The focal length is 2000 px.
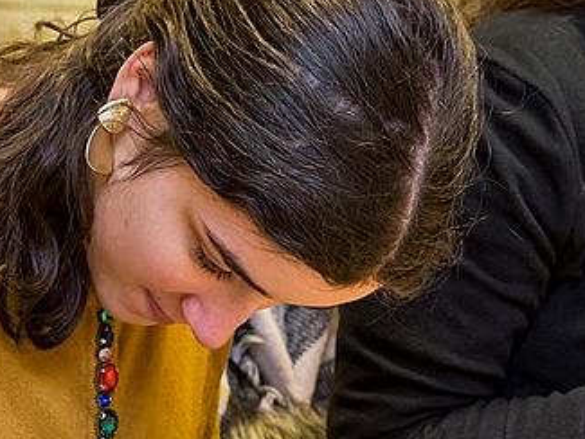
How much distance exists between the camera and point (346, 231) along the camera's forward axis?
3.97ft

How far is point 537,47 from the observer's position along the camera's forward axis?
180cm

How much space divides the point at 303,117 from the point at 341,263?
0.10m

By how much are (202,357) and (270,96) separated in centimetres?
42

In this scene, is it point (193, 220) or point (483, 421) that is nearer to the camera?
point (193, 220)

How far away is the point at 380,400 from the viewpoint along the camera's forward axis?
1700 millimetres

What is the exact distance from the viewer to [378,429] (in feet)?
5.60

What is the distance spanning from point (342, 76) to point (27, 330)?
306 millimetres

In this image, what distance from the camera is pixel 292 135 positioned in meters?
1.18

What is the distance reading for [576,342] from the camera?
177cm

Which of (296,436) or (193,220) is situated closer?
(193,220)

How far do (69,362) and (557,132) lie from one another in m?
0.53

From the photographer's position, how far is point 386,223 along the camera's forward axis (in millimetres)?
1226

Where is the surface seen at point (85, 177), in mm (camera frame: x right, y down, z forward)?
(-132, -27, 1291)

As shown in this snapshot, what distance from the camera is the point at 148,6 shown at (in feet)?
4.21

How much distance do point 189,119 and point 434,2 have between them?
174mm

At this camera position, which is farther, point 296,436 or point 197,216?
point 296,436

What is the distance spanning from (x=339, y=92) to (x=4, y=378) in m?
0.34

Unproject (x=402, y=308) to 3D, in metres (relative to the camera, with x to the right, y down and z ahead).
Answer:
(0.09, 0.08, 1.68)

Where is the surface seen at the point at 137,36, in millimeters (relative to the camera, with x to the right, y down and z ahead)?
(-99, -117, 1289)

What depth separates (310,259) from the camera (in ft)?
3.98
